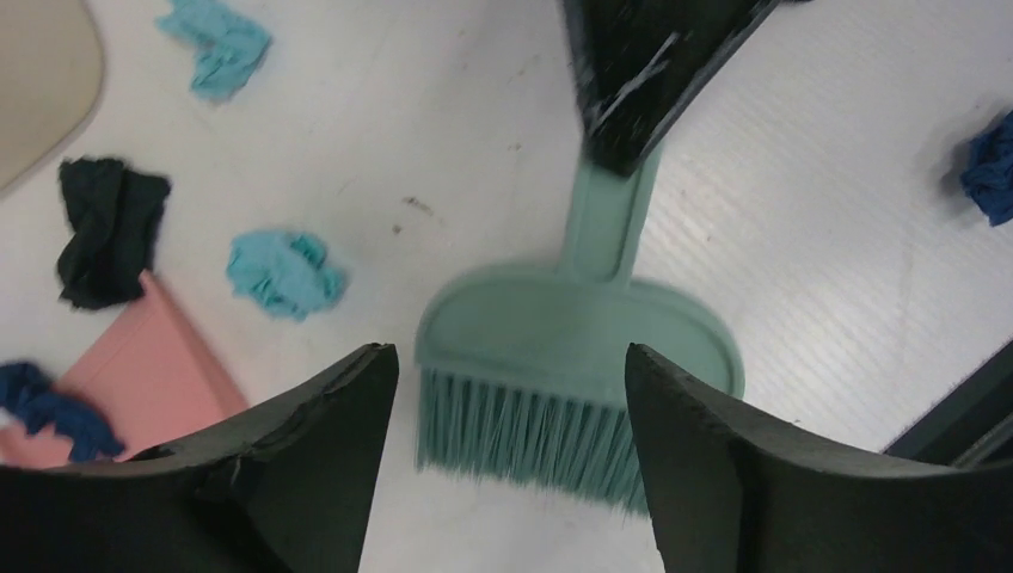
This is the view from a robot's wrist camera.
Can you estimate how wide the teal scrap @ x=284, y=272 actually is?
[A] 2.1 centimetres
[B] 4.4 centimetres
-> B
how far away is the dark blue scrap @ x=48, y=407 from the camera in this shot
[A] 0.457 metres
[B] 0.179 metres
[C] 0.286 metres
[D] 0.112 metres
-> C
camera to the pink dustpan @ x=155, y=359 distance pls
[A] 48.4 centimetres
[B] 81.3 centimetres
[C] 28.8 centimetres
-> C
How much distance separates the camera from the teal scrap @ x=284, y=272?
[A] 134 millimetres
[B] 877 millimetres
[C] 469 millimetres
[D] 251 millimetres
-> D
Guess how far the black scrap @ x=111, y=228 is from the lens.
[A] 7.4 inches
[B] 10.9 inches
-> B
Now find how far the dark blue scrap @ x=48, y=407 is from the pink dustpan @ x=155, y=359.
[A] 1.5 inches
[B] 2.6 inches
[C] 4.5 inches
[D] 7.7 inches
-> B
